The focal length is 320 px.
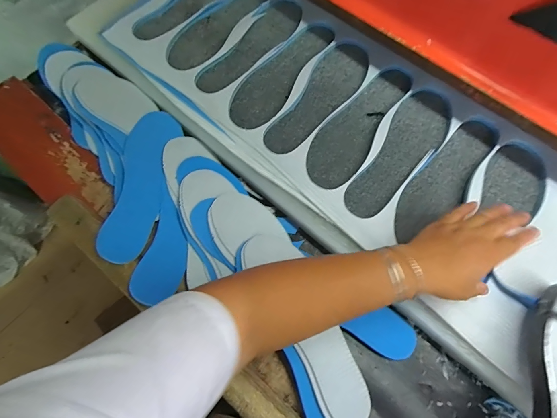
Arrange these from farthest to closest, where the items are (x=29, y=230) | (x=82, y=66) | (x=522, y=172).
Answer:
(x=29, y=230) > (x=82, y=66) > (x=522, y=172)

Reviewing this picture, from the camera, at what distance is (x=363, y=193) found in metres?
0.487

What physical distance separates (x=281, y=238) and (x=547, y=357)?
33.9 centimetres

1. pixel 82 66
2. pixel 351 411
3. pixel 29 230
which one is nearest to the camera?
pixel 351 411

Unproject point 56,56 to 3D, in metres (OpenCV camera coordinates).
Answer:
(-0.385, -0.264, 0.557)

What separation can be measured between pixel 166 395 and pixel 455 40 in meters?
0.540

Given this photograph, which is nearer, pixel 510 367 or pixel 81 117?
pixel 510 367

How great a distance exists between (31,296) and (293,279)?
4.858 feet

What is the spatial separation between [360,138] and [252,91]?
206mm

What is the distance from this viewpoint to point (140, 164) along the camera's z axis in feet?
1.623

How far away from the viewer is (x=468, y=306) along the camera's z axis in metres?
0.419

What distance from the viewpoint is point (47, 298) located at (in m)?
1.367

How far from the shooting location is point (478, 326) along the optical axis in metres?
0.411

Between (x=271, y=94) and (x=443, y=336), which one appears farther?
(x=271, y=94)

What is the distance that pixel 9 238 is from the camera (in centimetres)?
121.4

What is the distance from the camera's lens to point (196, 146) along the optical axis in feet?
1.761

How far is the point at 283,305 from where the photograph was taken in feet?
1.039

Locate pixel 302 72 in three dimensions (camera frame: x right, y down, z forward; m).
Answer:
(0.042, -0.234, 0.547)

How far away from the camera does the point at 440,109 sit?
0.533 meters

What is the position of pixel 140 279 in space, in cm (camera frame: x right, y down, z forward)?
(-18.2, 9.3, 42.4)

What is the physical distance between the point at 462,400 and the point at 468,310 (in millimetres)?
117

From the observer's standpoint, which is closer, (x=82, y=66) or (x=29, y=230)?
(x=82, y=66)

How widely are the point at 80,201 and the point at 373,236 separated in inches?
17.05
